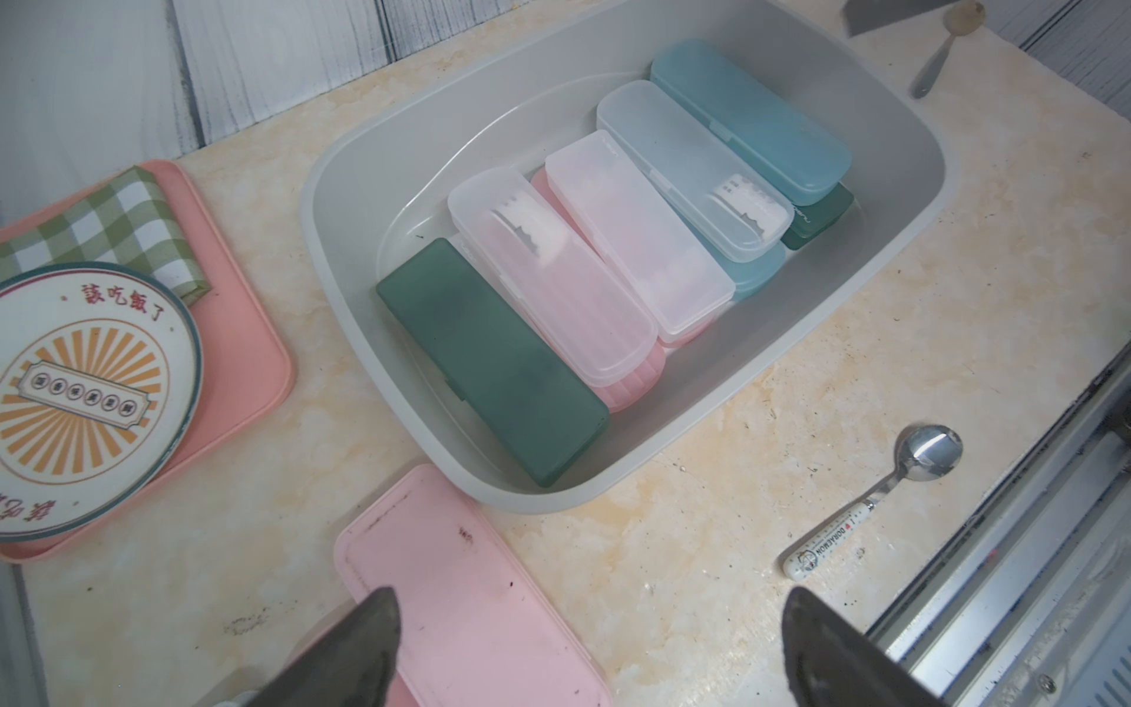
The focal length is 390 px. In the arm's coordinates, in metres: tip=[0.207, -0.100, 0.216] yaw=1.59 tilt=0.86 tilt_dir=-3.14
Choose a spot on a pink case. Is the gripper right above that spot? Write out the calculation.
Pink case: pixel (489, 646)
Spot straight below the gripper: (573, 563)
Error right in the image ≈ -0.054 m
Error up in the image ≈ -0.043 m
Image right, in the arm's axes = (cos(yaw), sin(yaw)) = (cos(1.59), sin(1.59)) = (-0.019, 1.000)
Image up, in the arm's axes = (-sin(yaw), cos(yaw)) = (-1.000, -0.019)
Move = error right × image right + error up × image up = -0.054 × (-0.019, 1.000) + (-0.043) × (-1.000, -0.019) = (0.044, -0.053) m
Goal = tip + move = (0.207, -0.100) + (0.044, -0.053) = (0.251, -0.153) m
Distance to move = √(0.044² + (-0.053)²) = 0.069 m
Lined up (within 0.02 m)? 0.069 ≥ 0.02, so no
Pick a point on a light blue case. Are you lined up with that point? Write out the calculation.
Light blue case: pixel (803, 160)
Spot straight below the gripper: (573, 563)
Error right in the image ≈ 0.207 m
Error up in the image ≈ 0.309 m
Image right, in the arm's axes = (cos(yaw), sin(yaw)) = (cos(1.59), sin(1.59)) = (-0.019, 1.000)
Image up, in the arm's axes = (-sin(yaw), cos(yaw)) = (-1.000, -0.019)
Move = error right × image right + error up × image up = 0.207 × (-0.019, 1.000) + 0.309 × (-1.000, -0.019) = (-0.313, 0.201) m
Goal = tip + move = (0.207, -0.100) + (-0.313, 0.201) = (-0.106, 0.101) m
Distance to move = √((-0.313)² + 0.201²) = 0.372 m
Lined up (within 0.02 m)? 0.372 ≥ 0.02, so no
